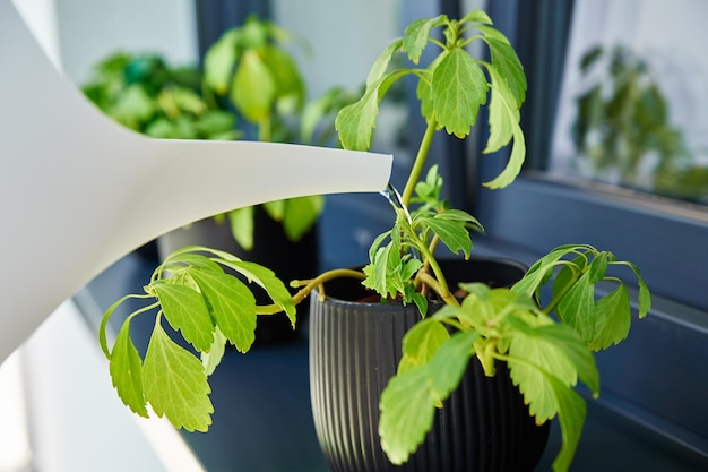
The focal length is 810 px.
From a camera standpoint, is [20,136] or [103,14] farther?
[103,14]

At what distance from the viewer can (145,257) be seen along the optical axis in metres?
1.31

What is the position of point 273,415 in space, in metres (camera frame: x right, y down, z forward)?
(-0.08, 0.17, 0.77)

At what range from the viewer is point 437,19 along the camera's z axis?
0.46 m

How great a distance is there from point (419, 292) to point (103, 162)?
202 mm

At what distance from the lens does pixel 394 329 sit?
485 mm

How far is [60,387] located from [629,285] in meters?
0.77

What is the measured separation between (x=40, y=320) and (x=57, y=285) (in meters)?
0.02

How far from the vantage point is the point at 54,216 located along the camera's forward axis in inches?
15.8

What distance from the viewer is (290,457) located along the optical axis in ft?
2.24

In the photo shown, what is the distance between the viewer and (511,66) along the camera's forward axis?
0.46 m

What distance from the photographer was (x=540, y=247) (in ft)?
2.84

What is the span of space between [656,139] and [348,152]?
0.44 m

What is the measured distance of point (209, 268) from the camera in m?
0.46

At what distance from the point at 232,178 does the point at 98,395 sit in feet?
1.73

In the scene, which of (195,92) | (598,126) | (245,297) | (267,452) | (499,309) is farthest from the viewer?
(195,92)

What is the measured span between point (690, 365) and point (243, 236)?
17.8 inches

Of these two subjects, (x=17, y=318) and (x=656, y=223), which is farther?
(x=656, y=223)

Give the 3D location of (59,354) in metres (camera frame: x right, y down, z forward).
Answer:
(-0.41, 0.17, 1.13)

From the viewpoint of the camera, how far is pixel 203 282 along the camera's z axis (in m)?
0.44

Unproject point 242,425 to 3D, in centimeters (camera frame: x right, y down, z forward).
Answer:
(-10, 18, 75)

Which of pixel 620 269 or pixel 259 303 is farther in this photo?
pixel 259 303

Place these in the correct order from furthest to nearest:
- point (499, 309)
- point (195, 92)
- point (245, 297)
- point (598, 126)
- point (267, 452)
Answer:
1. point (195, 92)
2. point (598, 126)
3. point (267, 452)
4. point (245, 297)
5. point (499, 309)
